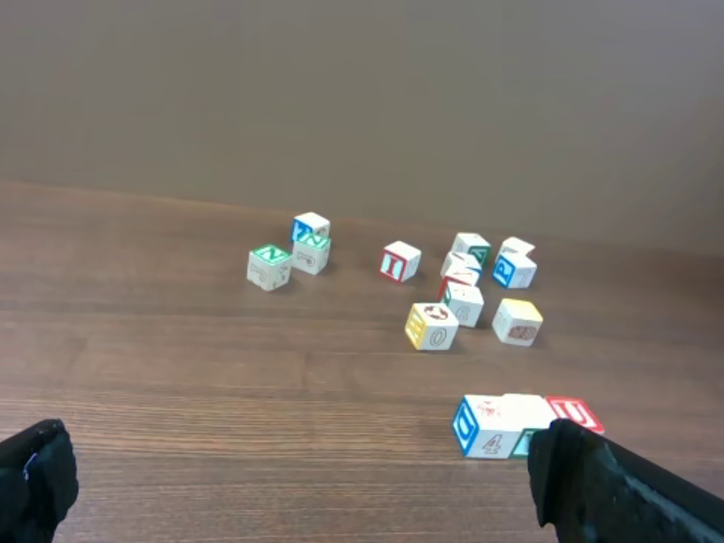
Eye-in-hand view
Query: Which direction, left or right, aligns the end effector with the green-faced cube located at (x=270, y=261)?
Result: Left
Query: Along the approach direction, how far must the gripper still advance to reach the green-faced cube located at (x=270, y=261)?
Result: 33.4 centimetres
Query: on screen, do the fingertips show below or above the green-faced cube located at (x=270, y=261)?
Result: Below
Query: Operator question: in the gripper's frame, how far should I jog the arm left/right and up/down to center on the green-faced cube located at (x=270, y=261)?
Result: Left by 3.6 centimetres; down by 11.5 centimetres
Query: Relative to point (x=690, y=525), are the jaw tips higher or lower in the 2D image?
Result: Higher
